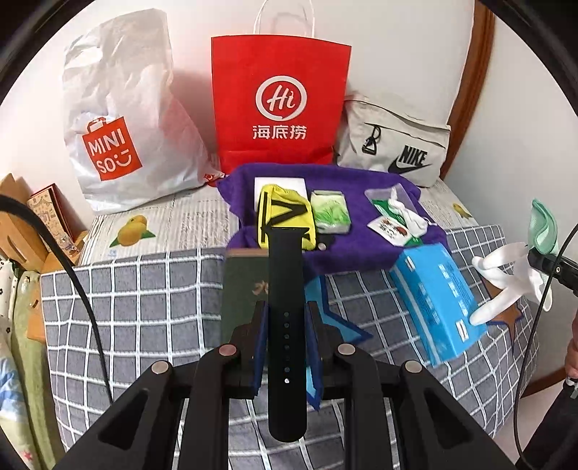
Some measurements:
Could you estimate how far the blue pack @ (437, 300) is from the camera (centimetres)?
21.7 cm.
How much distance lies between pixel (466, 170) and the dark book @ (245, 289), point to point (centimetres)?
80.8 cm.
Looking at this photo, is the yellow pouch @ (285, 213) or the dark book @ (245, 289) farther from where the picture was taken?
The yellow pouch.
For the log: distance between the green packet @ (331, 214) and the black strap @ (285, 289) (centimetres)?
20.7 cm.
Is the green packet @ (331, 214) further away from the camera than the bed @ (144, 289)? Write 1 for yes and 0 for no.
1
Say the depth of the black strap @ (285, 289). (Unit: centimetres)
12.8 cm.
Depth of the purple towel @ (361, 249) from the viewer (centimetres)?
28.0 cm.
